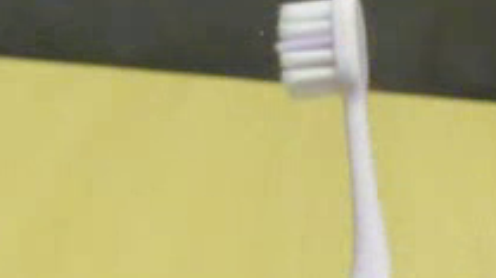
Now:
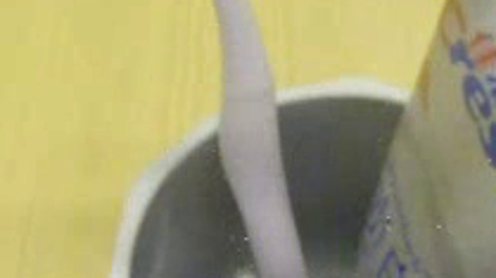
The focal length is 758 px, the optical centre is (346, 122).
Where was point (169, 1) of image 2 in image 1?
[308, 244]
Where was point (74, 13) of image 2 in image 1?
[248, 243]
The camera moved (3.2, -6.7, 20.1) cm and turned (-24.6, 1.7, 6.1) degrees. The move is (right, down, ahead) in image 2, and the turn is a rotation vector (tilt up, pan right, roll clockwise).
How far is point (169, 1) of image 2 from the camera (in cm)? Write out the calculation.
Match in image 1: (308, 244)
Lens distortion: too large to triangulate
Depth ≈ 31.8 cm
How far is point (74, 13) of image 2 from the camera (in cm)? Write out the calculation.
Match in image 1: (248, 243)
Lens distortion: too large to triangulate
Depth ≈ 31.1 cm
